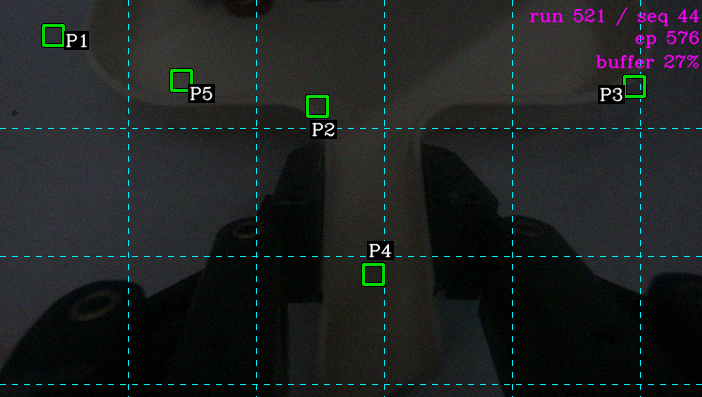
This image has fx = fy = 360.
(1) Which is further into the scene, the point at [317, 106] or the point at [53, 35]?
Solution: The point at [53, 35]
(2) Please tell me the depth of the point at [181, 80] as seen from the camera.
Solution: 0.12 metres
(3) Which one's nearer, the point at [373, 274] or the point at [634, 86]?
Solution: The point at [373, 274]
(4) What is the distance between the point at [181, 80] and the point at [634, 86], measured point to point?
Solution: 0.16 metres
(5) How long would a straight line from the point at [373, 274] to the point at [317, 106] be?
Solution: 0.05 metres
